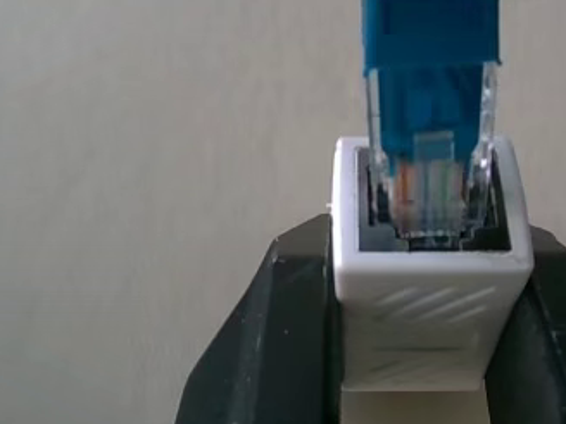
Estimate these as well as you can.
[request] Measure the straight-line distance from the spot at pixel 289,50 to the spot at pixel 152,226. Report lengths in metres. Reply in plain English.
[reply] The vector from the spot at pixel 289,50 to the spot at pixel 152,226 has a length of 0.042 metres.
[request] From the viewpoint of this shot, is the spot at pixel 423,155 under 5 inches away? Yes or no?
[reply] Yes.
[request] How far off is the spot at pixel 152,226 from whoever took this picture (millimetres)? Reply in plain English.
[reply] The spot at pixel 152,226 lies at roughly 112 millimetres from the camera.
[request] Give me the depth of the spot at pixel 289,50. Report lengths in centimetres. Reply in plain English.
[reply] Along the camera's viewing axis, the spot at pixel 289,50 is 12.7 centimetres out.
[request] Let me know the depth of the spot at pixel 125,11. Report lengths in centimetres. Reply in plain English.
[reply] Seen from the camera, the spot at pixel 125,11 lies at a depth of 12.8 centimetres.
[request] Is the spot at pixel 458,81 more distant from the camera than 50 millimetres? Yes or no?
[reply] Yes.
